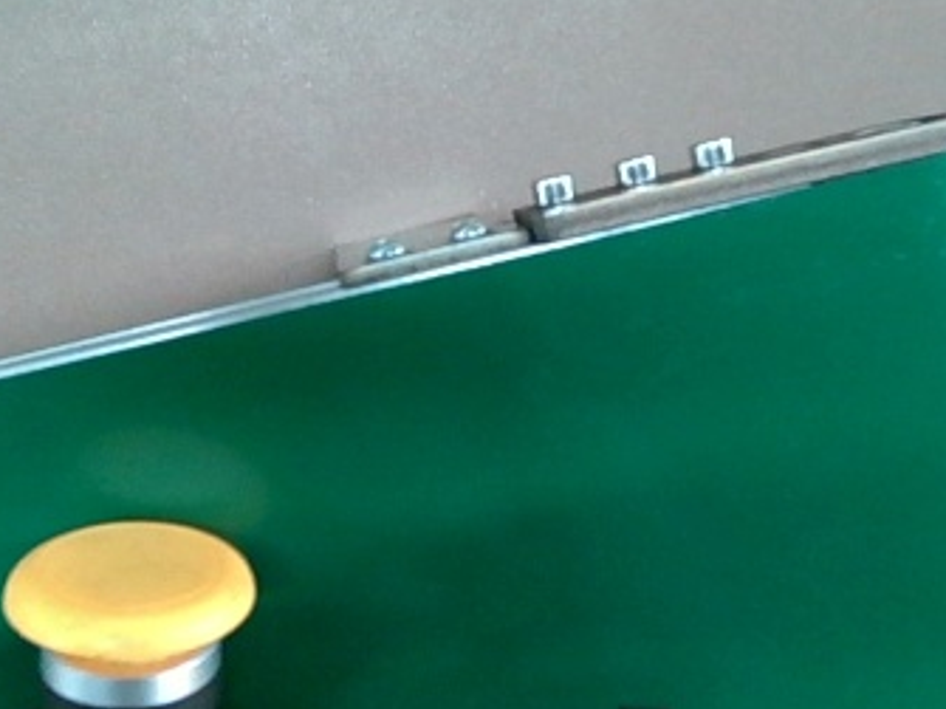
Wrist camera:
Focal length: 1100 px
Input: Do you think the yellow button is narrow enough for the gripper fingers if they open to 2 centimeters?
Output: No.
Input: Which way should someone move the yellow button so it appears centred left-to-right in the photo, with the camera unchanged?
Output: Right.
